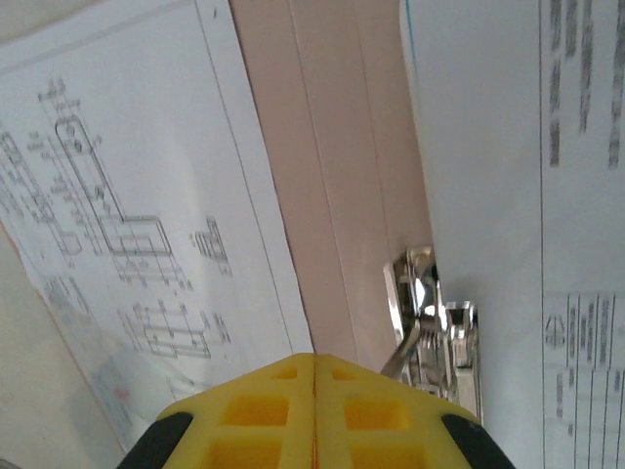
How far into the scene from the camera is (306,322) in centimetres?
17.1

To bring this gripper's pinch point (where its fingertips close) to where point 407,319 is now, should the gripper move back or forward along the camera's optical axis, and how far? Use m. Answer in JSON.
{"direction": "forward", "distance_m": 0.053}

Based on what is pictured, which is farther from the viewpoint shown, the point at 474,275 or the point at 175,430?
the point at 474,275

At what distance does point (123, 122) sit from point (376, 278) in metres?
0.127

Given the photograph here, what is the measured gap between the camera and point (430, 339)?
0.146m

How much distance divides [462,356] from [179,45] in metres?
0.156

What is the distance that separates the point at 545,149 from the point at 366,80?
5.4 centimetres

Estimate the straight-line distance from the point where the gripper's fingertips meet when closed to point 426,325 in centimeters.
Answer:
6.6

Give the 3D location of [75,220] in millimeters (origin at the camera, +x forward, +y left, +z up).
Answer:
(214, 132, 8)

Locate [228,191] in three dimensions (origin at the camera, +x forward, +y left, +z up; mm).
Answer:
(158, 34, 18)

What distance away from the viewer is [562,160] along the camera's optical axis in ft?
0.342

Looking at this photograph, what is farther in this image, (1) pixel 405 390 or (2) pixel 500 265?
(2) pixel 500 265

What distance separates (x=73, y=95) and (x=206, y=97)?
0.248 feet

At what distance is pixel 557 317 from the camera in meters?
0.122

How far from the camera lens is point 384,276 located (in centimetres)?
14.3

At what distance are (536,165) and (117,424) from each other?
347 millimetres

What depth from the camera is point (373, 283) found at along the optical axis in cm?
14.7

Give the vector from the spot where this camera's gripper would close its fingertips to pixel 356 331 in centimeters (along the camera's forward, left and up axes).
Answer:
(6.7, -1.8, -0.7)

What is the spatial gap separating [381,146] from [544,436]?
0.125 metres

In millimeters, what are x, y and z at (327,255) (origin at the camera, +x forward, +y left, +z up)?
(151, -7, -8)

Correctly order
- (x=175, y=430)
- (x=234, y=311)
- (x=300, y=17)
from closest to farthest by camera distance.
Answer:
(x=175, y=430), (x=300, y=17), (x=234, y=311)

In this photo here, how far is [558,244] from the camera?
0.113 m

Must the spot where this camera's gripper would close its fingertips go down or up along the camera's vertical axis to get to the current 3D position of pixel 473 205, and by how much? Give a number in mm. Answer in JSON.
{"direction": "up", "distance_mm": 43}

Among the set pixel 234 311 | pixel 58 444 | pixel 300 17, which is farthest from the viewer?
pixel 58 444

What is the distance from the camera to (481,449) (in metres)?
0.054

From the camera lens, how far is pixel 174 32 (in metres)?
0.138
